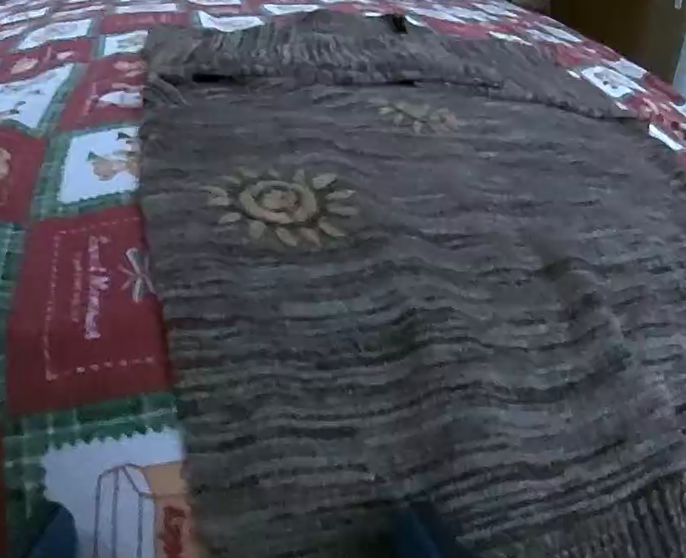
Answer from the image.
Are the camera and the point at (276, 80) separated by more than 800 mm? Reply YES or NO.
NO
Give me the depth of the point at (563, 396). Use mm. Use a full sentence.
The distance between the lens and the point at (563, 396) is 148 mm.
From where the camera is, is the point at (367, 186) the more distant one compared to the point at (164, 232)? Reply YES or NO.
YES
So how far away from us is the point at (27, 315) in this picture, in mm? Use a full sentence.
The distance from the camera to the point at (27, 315) is 139 mm.
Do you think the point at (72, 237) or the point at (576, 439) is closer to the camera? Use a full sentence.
When the point at (72, 237) and the point at (576, 439) are compared by distance to the camera, the closer is the point at (576, 439).
